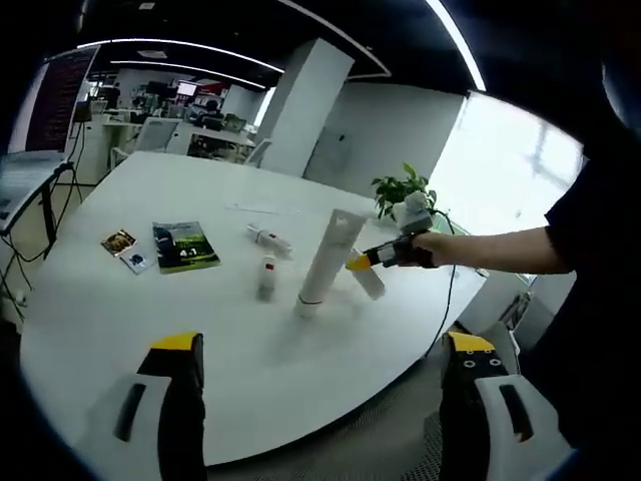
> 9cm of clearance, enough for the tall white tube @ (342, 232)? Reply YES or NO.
YES
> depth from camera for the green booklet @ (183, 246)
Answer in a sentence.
The camera is separated from the green booklet @ (183, 246) by 34.7cm.
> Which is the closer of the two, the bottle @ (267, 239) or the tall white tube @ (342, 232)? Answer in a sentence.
Looking at the bottle @ (267, 239) and the tall white tube @ (342, 232), the camera sits closer to the tall white tube.
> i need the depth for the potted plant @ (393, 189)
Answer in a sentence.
The depth of the potted plant @ (393, 189) is 108.3cm.
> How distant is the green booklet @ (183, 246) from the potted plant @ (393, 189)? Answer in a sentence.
The actual distance between the potted plant @ (393, 189) and the green booklet @ (183, 246) is close to 101.9cm.
